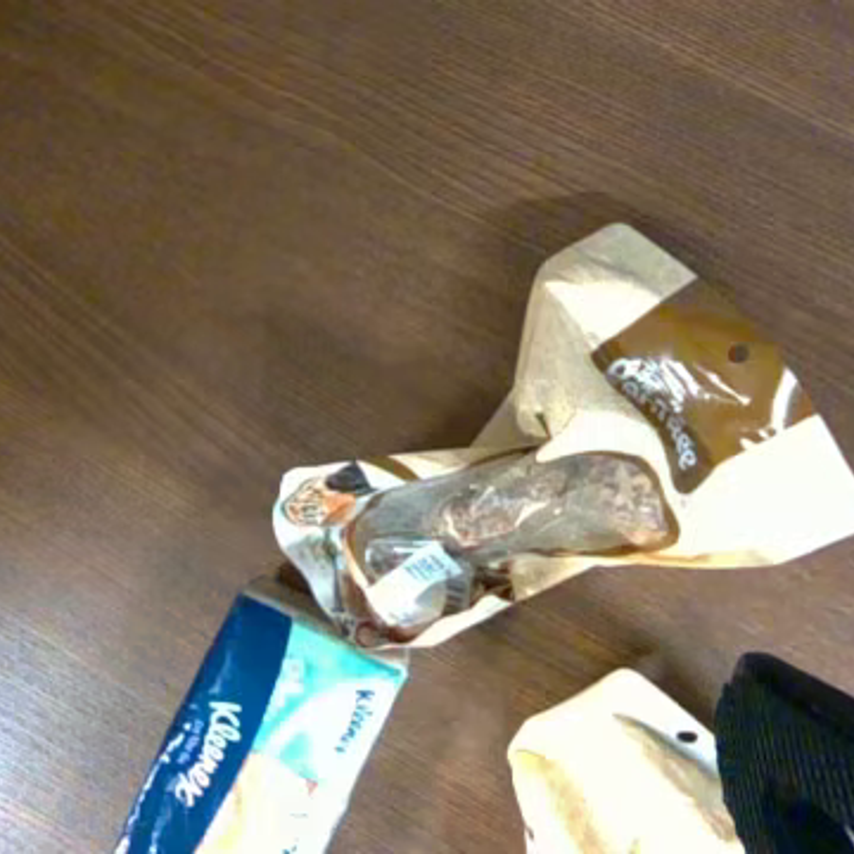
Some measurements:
Query: If air were blown at the crumpled cream packet seen at (x=617, y=772) from the photo's middle outward, which way would the crumpled cream packet seen at (x=617, y=772) be pushed, right or left?
Result: right
Query: Suppose the crumpled cream packet seen at (x=617, y=772) leans over sideways onto the Kleenex pack seen at (x=273, y=748). Which side of the crumpled cream packet seen at (x=617, y=772) should be propped, right or left, camera's view?
Result: left
